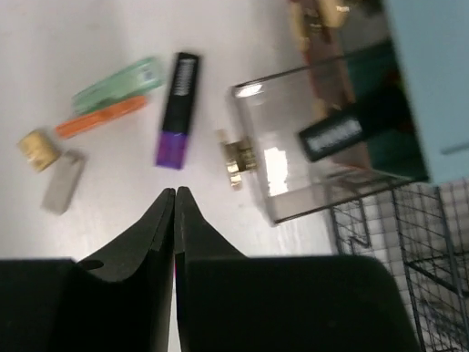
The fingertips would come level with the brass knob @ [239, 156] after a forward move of 0.06 m.
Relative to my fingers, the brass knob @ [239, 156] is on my right.
